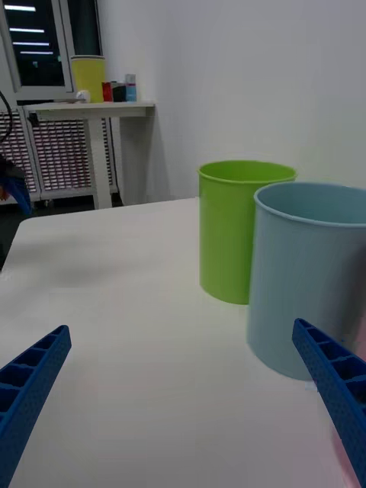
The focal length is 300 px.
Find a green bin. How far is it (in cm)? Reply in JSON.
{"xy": [237, 229], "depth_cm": 46.7}
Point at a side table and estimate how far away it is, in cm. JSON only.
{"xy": [88, 115], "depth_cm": 151.8}
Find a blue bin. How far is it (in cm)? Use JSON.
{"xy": [313, 282], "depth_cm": 32.0}
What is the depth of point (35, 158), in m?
3.35
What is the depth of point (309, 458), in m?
0.30
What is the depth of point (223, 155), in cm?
90.2
